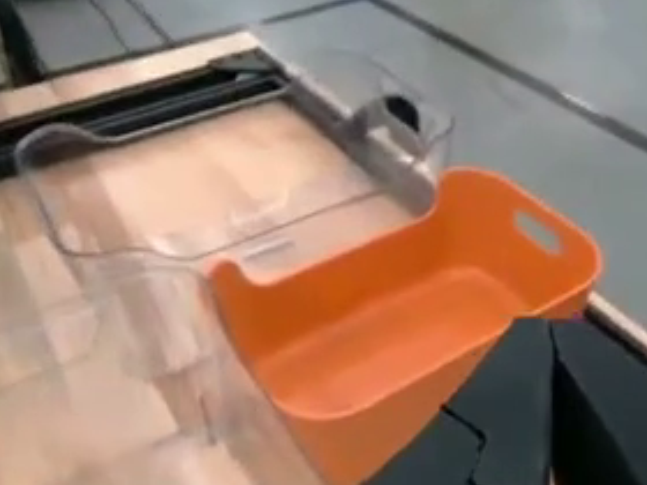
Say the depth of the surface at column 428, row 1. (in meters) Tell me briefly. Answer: The camera sees the surface at column 428, row 1 at a depth of 3.414 meters.
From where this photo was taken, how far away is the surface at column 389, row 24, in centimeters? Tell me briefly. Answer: Measured from the camera, the surface at column 389, row 24 is 322.4 centimeters away.
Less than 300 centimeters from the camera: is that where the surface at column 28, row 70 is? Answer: yes
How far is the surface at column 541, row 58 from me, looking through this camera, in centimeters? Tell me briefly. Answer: The surface at column 541, row 58 appears at a camera distance of 283.1 centimeters.
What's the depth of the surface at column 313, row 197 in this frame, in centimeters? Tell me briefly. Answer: Measured from the camera, the surface at column 313, row 197 is 63.6 centimeters away.
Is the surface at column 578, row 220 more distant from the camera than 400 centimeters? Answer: no
